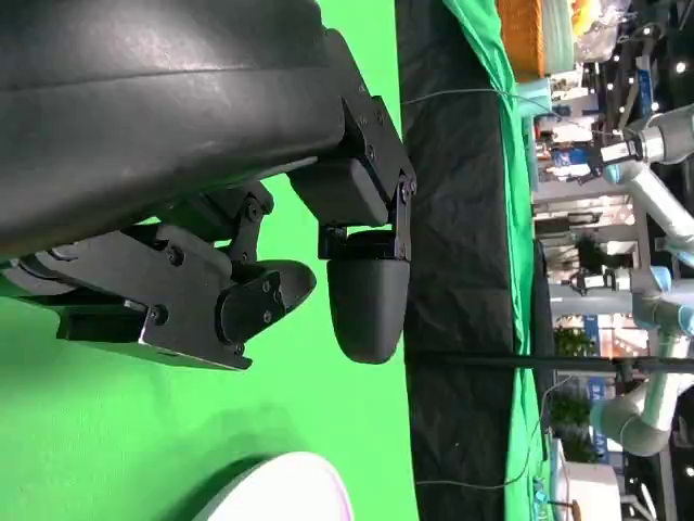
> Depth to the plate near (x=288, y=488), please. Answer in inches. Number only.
10
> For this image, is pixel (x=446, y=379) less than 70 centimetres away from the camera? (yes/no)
no
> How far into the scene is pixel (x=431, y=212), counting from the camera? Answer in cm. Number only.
88
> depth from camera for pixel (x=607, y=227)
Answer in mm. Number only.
4391
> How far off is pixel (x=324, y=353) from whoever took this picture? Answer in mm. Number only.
331
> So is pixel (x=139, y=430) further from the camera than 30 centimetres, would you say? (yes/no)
no
